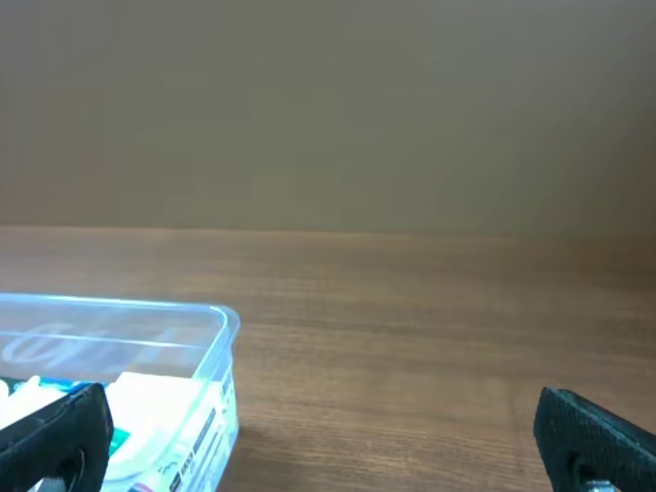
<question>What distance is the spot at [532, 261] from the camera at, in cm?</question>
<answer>That's 53.5 cm.</answer>
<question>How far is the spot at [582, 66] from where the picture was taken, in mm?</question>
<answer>Roughly 501 mm from the viewpoint.</answer>
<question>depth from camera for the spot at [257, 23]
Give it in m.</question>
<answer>I'd say 0.539 m.</answer>
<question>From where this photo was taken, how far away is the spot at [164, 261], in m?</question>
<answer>Its depth is about 0.590 m.</answer>
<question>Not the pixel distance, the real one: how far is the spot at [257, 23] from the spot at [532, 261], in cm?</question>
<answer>My estimate is 44.3 cm.</answer>
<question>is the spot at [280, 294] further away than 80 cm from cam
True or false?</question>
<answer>false</answer>
